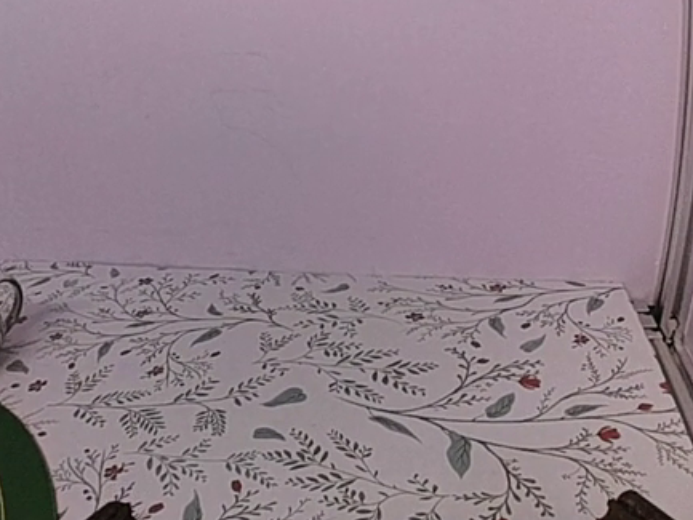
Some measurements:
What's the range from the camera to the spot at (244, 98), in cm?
The camera is 50.4 cm from the spot at (244, 98).
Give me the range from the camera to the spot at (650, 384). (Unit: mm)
Its depth is about 346 mm.
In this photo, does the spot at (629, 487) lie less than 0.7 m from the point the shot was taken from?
Yes.
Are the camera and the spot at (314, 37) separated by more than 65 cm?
No.
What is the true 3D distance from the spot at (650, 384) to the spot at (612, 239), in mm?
174 mm
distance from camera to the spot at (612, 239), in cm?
I'd say 47.6 cm.
